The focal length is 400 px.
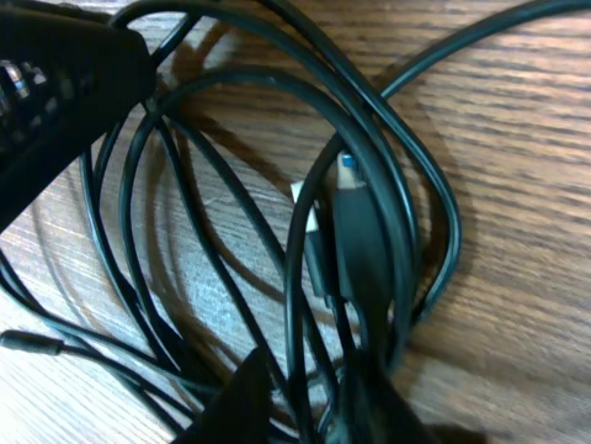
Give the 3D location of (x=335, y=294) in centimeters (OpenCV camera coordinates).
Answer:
(1.0, 1.8, 10.0)

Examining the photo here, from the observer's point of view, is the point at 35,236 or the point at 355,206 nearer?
the point at 355,206

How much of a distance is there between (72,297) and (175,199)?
0.093 meters

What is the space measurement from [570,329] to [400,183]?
0.049 meters

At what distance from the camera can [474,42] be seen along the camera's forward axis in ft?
0.268

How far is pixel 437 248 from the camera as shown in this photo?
9.5 cm

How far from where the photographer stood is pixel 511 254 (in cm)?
8.7

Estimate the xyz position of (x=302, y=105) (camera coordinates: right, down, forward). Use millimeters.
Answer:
(2, -31, 105)

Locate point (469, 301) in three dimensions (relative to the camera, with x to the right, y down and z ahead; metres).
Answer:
(0.042, 0.019, 0.095)

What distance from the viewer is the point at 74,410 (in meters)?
0.218

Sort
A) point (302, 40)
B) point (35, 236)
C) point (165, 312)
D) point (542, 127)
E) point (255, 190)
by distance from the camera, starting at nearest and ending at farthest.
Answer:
point (542, 127)
point (302, 40)
point (255, 190)
point (165, 312)
point (35, 236)

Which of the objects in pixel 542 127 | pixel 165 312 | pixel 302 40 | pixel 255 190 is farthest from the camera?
pixel 165 312

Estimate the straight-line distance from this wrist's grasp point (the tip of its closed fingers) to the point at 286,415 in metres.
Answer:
0.050

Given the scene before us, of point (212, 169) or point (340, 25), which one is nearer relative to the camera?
point (340, 25)

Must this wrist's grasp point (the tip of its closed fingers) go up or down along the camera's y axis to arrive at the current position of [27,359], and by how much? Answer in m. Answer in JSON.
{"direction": "down", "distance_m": 0.044}

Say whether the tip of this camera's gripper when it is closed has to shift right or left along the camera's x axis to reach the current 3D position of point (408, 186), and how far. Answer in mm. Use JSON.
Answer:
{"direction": "right", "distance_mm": 21}

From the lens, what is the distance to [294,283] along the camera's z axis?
9.9 centimetres

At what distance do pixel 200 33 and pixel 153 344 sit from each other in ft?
0.373

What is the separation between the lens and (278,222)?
11.8cm

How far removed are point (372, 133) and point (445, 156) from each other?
0.018 metres

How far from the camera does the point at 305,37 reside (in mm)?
92

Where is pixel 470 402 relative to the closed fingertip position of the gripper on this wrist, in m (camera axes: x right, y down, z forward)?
(0.041, 0.012, 0.005)

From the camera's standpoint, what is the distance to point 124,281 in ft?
0.520

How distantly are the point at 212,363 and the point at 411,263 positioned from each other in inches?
3.71

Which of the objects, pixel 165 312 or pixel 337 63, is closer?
pixel 337 63

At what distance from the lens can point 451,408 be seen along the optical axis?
0.104 metres
